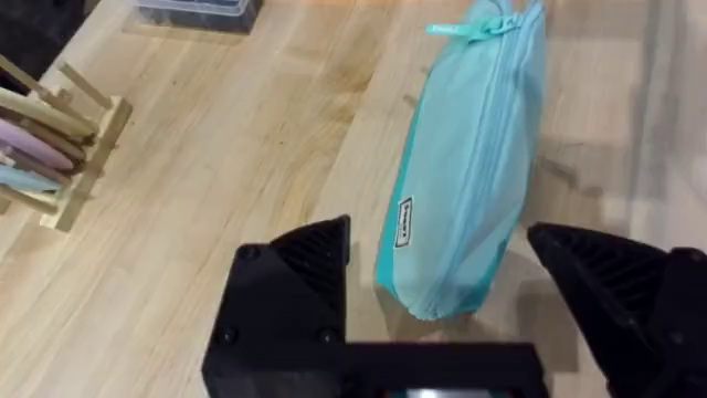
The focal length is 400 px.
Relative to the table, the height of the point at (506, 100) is 9 centimeters.
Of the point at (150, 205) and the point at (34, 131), the point at (34, 131) is higher.
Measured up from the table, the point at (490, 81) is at 8 centimeters.
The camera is 29 centimeters above the table.
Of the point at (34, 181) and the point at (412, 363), the point at (412, 363) is higher.
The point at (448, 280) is 6 centimeters above the table.
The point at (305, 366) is 21 centimeters above the table.
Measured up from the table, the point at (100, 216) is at 0 centimeters.
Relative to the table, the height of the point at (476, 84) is 8 centimeters.
